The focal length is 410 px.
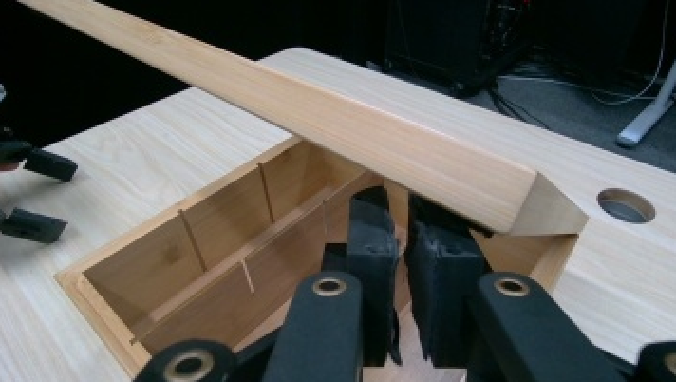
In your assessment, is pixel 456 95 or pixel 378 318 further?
pixel 456 95

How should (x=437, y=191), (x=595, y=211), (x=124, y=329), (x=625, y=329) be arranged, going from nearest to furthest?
(x=437, y=191) → (x=124, y=329) → (x=625, y=329) → (x=595, y=211)

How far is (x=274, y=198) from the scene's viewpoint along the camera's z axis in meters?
0.356

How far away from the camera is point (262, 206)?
349 millimetres

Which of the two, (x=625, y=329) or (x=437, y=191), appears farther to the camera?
(x=625, y=329)

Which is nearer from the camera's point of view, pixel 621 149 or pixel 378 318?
pixel 378 318

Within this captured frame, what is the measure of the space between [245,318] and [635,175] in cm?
40.0

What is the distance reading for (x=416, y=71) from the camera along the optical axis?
5.980 ft

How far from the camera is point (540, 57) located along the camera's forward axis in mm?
2049

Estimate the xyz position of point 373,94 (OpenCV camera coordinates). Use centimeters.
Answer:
(4.9, -13.3, 56.5)

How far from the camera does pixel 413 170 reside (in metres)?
0.080

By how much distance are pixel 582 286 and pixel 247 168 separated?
0.900 ft

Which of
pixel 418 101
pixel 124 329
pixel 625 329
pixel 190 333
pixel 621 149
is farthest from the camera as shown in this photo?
pixel 621 149

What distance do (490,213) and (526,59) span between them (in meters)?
2.279

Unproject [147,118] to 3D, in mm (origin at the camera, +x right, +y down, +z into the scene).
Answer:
(-245, -93, 546)

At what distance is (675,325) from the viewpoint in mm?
277

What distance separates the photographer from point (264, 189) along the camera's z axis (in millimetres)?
344

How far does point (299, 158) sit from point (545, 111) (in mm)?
1612

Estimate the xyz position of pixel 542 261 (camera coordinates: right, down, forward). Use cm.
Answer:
(12.8, 4.4, 25.0)

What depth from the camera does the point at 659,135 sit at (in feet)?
4.834

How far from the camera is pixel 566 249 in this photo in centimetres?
24.7

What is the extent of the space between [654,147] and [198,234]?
1.681m

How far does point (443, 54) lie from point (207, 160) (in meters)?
1.505
